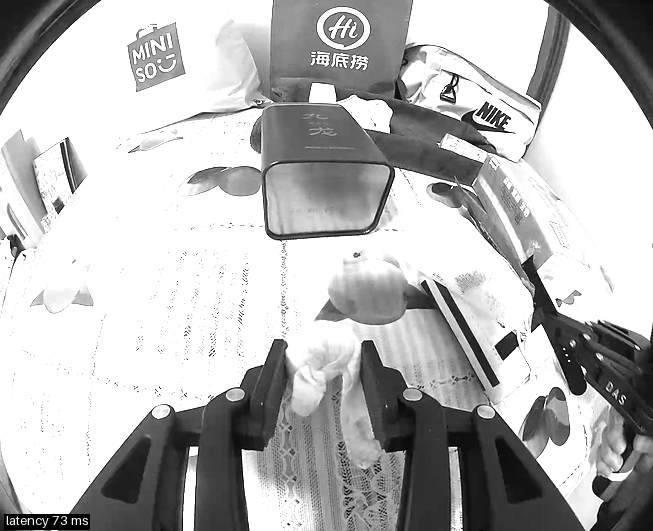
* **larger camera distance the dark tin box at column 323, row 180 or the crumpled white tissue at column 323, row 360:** the dark tin box
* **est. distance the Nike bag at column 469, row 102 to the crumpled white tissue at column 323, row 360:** 50cm
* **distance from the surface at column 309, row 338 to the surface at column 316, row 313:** 3cm
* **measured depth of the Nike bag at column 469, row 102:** 31cm
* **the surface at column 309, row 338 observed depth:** 11cm
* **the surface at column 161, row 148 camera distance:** 24cm
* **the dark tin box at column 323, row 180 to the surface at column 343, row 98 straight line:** 32cm
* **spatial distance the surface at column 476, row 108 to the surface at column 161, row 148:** 52cm
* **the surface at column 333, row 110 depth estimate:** 18cm
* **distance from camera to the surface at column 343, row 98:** 33cm
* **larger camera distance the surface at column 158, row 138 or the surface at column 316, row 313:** the surface at column 158, row 138
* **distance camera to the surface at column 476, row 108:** 32cm
